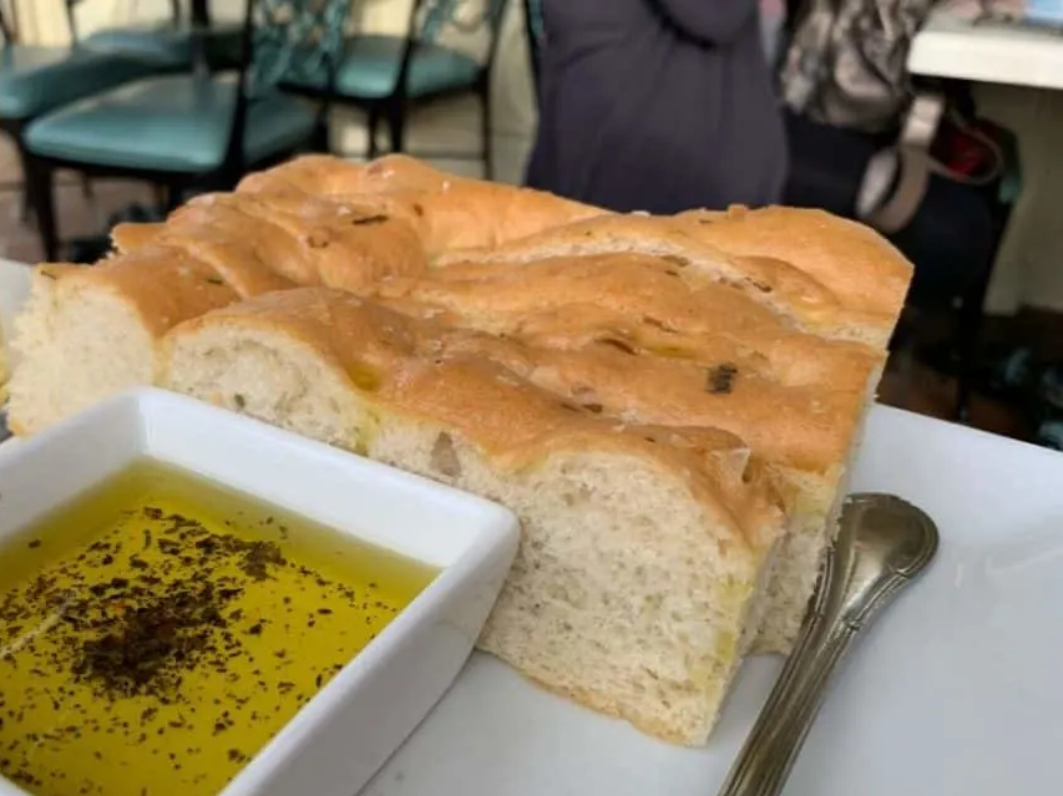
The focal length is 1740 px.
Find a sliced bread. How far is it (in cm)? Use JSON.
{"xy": [543, 457], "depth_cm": 23.6}
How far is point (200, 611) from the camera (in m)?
0.237
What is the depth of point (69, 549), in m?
0.249
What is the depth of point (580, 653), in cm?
24.1
